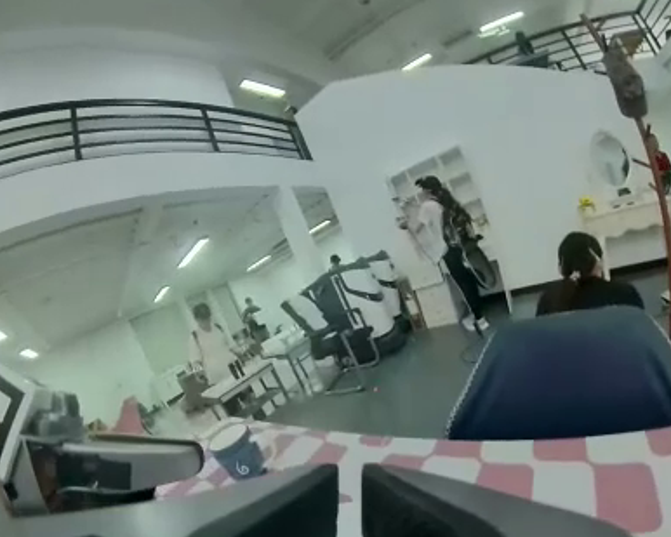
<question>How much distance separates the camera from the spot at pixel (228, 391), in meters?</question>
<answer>2.05</answer>
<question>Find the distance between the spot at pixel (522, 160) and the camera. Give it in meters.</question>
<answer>2.54</answer>
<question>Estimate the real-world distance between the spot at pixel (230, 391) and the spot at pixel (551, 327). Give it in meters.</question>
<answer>2.36</answer>
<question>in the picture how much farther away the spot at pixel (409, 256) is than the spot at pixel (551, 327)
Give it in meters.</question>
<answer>3.09</answer>
